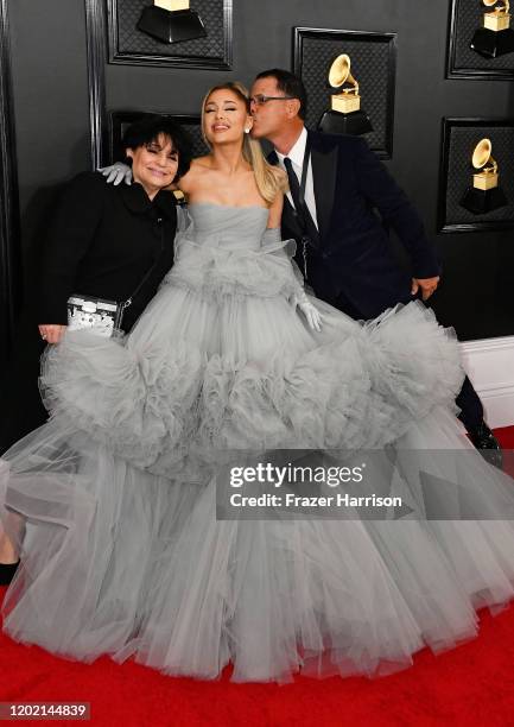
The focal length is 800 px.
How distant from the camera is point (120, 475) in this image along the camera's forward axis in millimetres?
2578

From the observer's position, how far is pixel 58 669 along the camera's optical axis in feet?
7.79

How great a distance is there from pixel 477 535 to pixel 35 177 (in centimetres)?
220

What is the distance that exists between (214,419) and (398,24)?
2.39 metres

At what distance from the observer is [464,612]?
250 cm

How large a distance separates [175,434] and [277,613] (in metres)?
0.62

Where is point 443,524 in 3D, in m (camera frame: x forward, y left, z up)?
(2.75, -0.64, -0.55)

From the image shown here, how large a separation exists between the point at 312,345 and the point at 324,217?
2.13 ft

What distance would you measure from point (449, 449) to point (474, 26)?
2.34 m

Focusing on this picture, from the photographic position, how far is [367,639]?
2338mm

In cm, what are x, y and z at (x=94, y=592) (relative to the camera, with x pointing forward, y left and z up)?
(246, 50, -70)

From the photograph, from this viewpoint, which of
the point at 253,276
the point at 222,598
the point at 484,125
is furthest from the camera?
the point at 484,125

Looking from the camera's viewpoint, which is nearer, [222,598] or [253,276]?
[222,598]

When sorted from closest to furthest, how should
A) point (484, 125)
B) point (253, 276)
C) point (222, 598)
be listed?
point (222, 598)
point (253, 276)
point (484, 125)

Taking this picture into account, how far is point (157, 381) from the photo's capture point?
253 centimetres

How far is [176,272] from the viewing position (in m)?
2.83

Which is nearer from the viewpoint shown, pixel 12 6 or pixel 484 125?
pixel 12 6

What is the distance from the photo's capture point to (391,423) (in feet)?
8.59

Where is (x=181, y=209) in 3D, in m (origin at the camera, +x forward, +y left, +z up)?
(3.00, 0.29, 0.58)

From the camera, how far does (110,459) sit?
102 inches

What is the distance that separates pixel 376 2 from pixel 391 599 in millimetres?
2765

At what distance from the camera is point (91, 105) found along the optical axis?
10.7 feet
